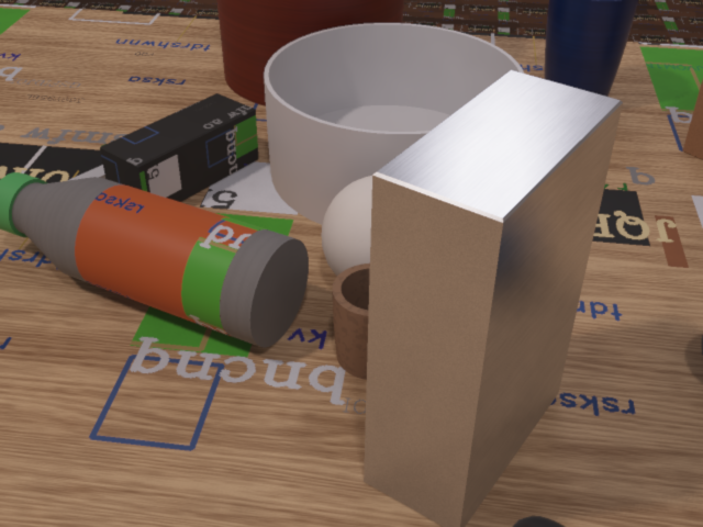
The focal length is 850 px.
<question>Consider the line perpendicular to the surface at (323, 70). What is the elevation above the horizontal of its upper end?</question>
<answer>1 deg</answer>
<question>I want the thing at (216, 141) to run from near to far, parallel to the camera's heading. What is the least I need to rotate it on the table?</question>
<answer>39 deg</answer>
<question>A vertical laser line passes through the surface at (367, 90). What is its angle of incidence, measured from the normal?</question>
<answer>89 deg</answer>
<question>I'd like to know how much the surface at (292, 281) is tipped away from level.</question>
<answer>90 deg</answer>
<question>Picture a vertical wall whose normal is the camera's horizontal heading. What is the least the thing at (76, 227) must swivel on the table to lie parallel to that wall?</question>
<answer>27 deg</answer>
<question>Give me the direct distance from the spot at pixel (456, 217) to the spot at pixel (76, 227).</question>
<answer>8.4 inches</answer>
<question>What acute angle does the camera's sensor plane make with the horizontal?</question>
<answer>53 deg</answer>
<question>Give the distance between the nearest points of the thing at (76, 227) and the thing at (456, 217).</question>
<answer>2.8 inches</answer>
